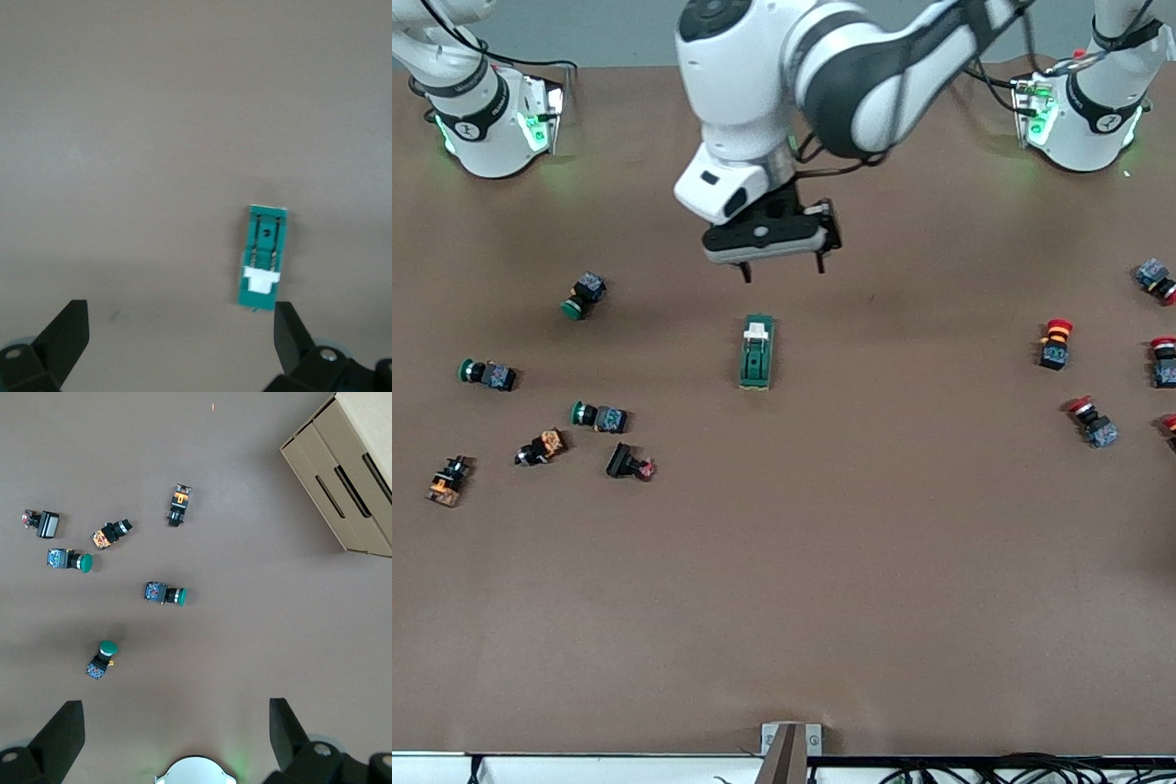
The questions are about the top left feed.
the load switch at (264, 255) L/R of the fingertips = right
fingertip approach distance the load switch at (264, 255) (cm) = 19.2
